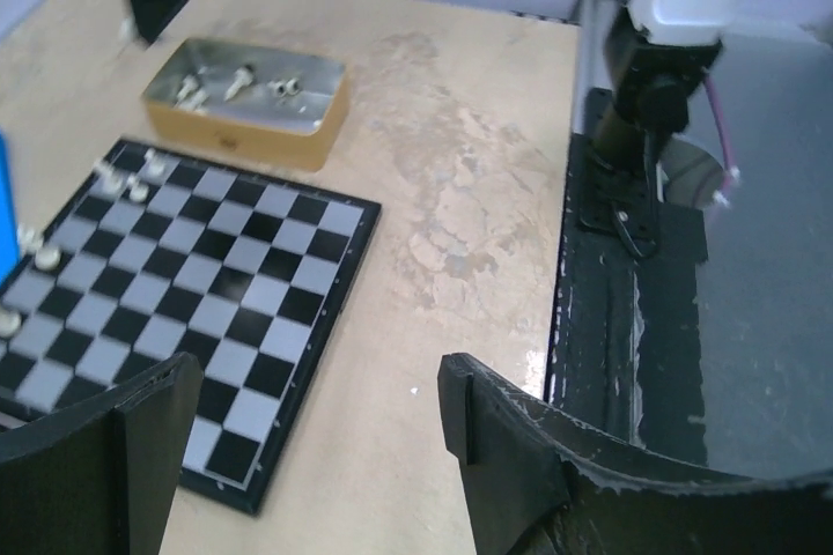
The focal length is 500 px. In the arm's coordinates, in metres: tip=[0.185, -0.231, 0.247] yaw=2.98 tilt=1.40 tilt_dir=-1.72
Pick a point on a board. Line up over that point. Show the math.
Board: at (205, 271)
Where the gripper would land: (354, 501)
Error right in the image ≈ -0.125 m
Error up in the image ≈ 0.179 m
Image right, in the arm's axes = (cos(yaw), sin(yaw)) = (cos(2.98), sin(2.98)) = (-0.987, 0.161)
Image up, in the arm's axes = (-sin(yaw), cos(yaw)) = (-0.161, -0.987)
Move = error right × image right + error up × image up = -0.125 × (-0.987, 0.161) + 0.179 × (-0.161, -0.987) = (0.095, -0.197) m
Goal = tip + move = (0.185, -0.231) + (0.095, -0.197) = (0.280, -0.428) m
Distance to move = √(0.095² + (-0.197)²) = 0.219 m
Lined up before moving (within 0.02 m)? 0.219 ≥ 0.02, so no
